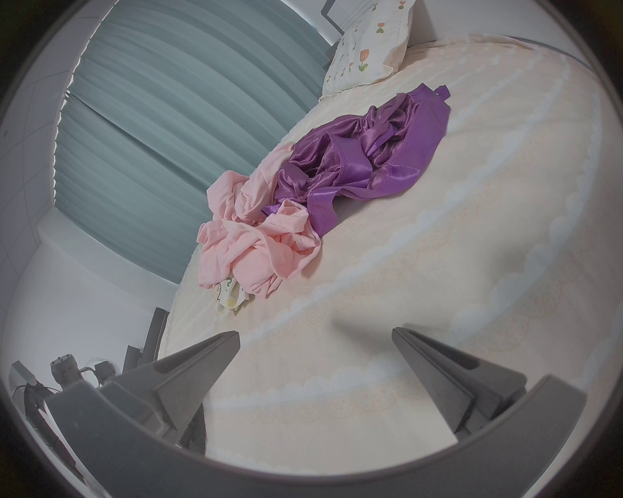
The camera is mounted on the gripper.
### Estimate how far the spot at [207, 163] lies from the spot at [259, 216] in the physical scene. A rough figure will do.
The 3D distance between the spot at [259, 216] and the spot at [207, 163] comes to 1463 mm.

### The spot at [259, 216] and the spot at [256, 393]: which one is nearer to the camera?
Of the spot at [259, 216] and the spot at [256, 393], the camera is closer to the spot at [256, 393].

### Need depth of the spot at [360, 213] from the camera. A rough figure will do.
The spot at [360, 213] is at a depth of 171 mm.

